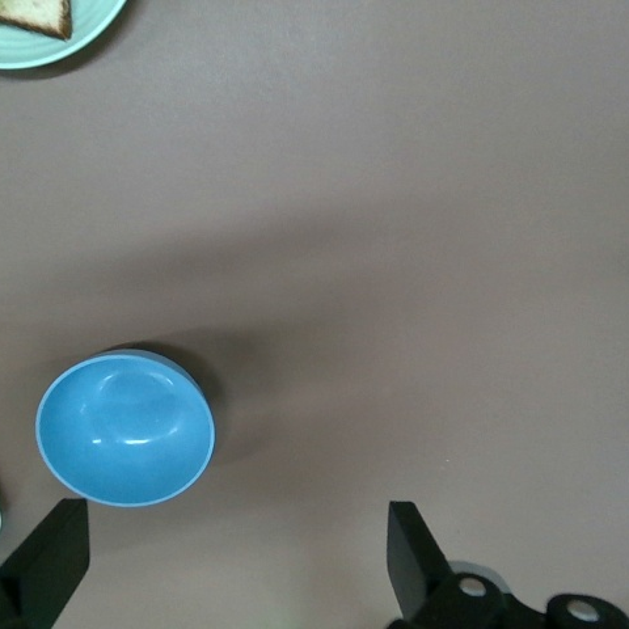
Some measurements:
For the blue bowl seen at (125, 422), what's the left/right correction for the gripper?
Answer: left: 12 centimeters
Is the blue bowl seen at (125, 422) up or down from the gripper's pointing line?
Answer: down
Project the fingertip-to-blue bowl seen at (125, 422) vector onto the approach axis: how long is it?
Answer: 27 centimeters
